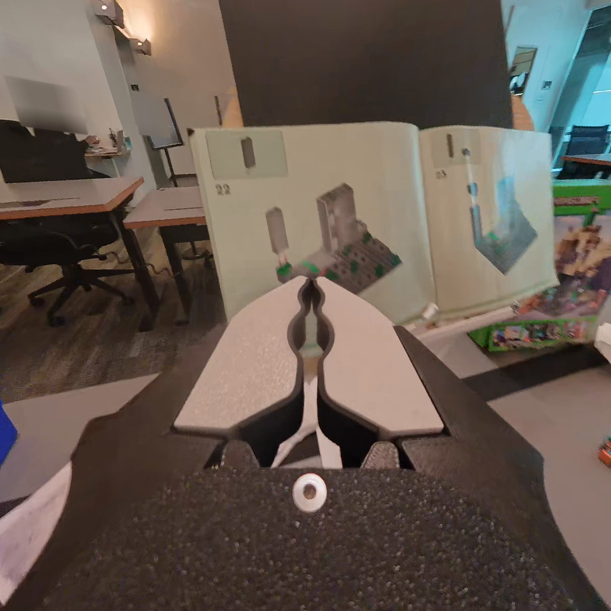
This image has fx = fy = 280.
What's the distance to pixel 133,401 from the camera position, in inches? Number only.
2.8
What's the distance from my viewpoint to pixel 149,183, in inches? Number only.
161.7
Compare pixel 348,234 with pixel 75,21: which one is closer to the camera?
pixel 348,234
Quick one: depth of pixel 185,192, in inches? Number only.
70.5
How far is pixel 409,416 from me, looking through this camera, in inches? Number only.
2.6
